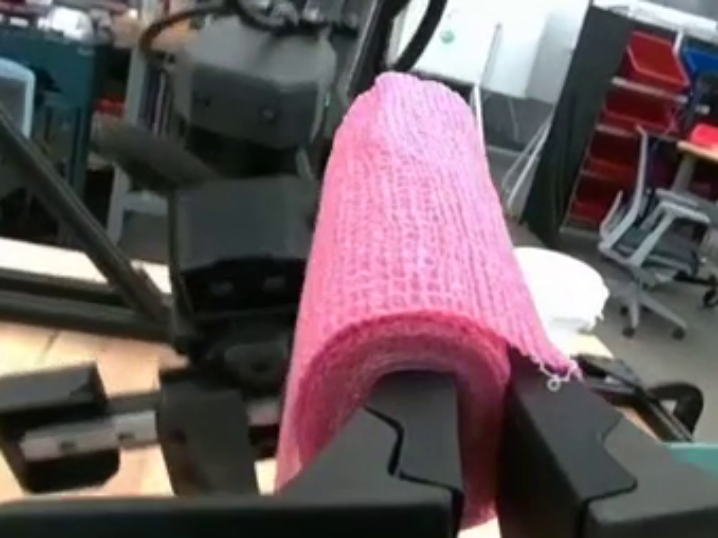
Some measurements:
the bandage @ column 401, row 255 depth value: 9.8 cm
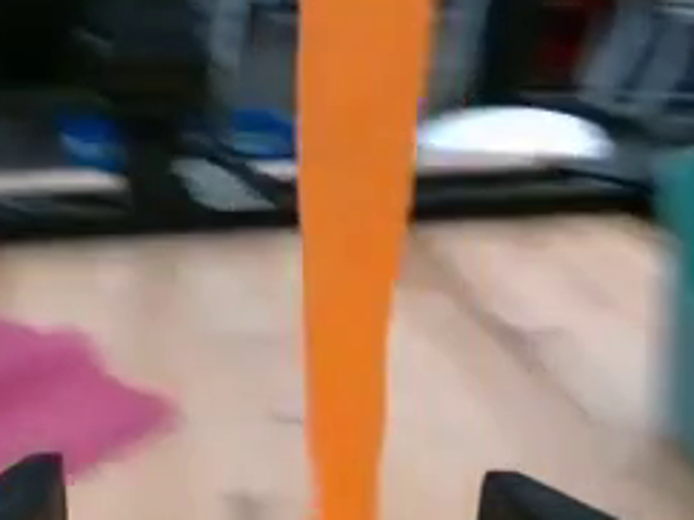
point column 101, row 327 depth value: 52.0 cm
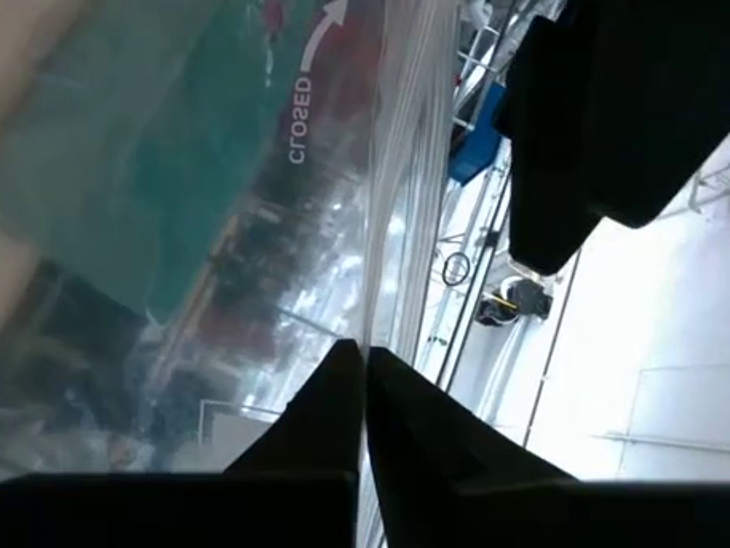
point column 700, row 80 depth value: 9.4 cm
